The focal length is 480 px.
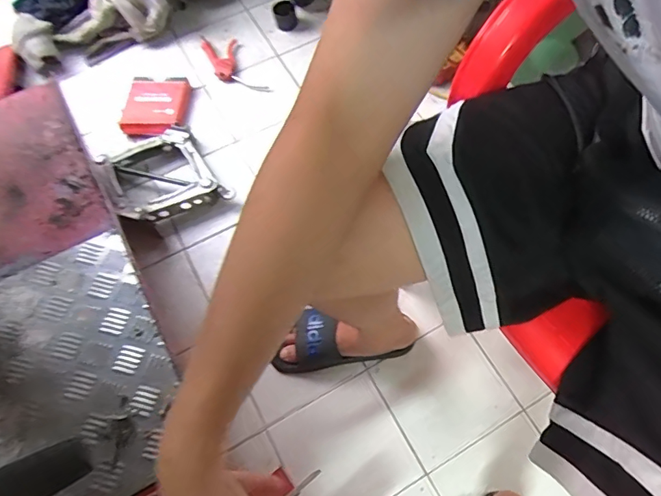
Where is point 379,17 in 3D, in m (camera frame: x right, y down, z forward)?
(0.028, -0.127, 0.263)

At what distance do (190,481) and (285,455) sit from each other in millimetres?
510

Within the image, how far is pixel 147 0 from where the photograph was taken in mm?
1198

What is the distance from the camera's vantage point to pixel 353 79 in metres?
0.300

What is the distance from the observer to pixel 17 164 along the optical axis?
856 mm

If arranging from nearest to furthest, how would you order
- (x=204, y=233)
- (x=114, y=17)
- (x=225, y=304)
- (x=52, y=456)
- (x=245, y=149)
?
(x=225, y=304) → (x=52, y=456) → (x=204, y=233) → (x=245, y=149) → (x=114, y=17)

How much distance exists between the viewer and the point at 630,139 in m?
0.389

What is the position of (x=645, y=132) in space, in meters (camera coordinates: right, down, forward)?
(0.277, -0.101, 0.394)

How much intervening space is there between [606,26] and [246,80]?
1.049 metres

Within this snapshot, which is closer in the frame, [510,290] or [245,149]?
[510,290]

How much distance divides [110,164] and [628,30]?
102.3 cm

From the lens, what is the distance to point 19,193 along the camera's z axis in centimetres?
84.3

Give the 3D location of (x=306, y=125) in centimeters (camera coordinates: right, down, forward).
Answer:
(-1.5, -8.1, 32.3)

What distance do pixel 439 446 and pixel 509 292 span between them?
0.446 m

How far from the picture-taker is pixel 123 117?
1.182 meters

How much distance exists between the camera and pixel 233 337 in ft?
1.008

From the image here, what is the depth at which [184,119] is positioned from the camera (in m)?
1.100

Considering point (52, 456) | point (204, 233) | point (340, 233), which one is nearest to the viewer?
point (340, 233)

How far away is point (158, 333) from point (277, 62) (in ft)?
2.497

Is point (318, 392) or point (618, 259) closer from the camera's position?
point (618, 259)

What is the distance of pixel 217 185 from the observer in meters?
1.004

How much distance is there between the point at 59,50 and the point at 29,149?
468mm

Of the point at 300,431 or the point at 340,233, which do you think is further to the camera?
the point at 300,431
